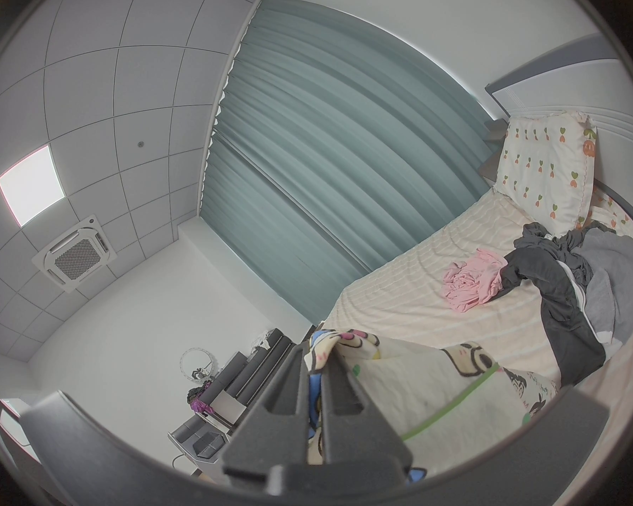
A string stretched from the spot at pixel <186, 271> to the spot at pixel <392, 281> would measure 10.3 feet.
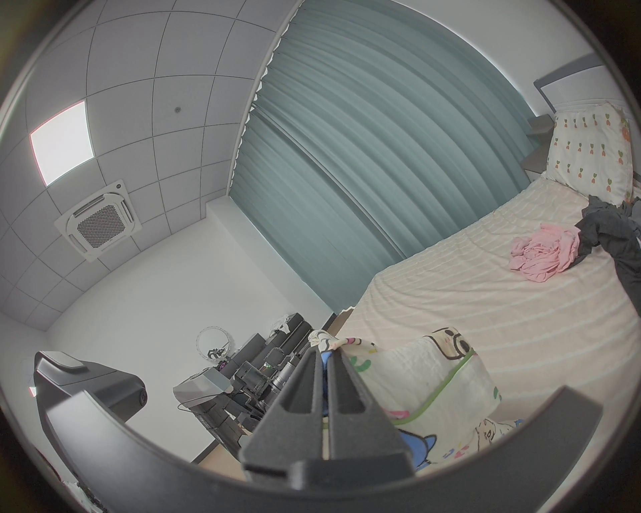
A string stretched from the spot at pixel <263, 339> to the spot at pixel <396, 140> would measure 9.0 feet.
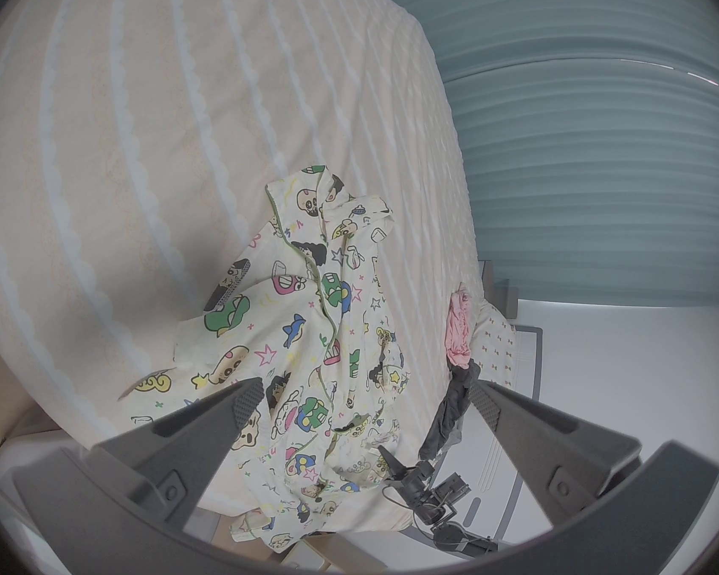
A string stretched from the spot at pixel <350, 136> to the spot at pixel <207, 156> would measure 0.8 feet.
